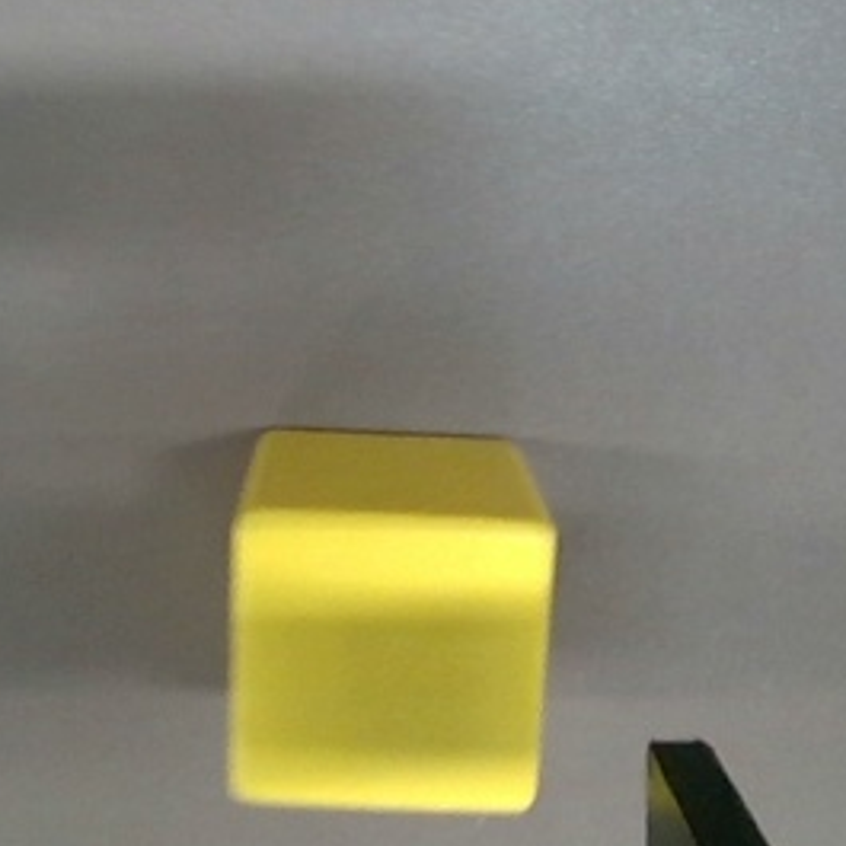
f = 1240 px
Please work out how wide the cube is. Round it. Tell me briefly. About 5 cm across.
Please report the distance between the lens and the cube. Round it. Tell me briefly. Approximately 19 cm.
